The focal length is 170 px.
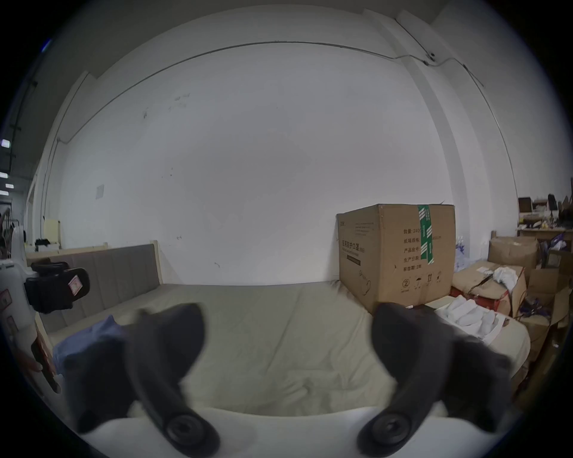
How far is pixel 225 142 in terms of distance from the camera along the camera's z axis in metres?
1.23

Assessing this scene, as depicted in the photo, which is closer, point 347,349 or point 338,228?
point 347,349

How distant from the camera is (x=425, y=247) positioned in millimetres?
611

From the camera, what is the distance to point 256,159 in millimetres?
1229

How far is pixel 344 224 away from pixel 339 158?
21.82 inches

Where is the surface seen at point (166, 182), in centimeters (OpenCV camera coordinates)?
(-105.9, -41.3, 121.9)

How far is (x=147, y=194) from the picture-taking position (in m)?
1.22

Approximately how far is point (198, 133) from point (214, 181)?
526mm

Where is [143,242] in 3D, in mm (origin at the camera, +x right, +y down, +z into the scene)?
(-1342, 125, 1216)

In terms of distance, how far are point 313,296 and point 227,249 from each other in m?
0.71

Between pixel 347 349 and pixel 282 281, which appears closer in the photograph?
pixel 347 349

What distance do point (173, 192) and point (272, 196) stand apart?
0.87 m

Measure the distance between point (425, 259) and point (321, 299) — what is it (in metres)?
0.59

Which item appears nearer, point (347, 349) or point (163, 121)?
point (347, 349)

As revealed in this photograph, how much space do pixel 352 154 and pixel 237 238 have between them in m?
1.13

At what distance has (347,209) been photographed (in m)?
1.23

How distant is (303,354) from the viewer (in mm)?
452

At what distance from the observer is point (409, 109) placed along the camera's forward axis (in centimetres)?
119.4

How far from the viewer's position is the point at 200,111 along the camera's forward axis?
48.03 inches

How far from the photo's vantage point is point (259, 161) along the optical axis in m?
1.23

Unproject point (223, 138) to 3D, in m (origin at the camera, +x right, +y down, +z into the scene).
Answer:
(-0.528, -0.761, 1.225)
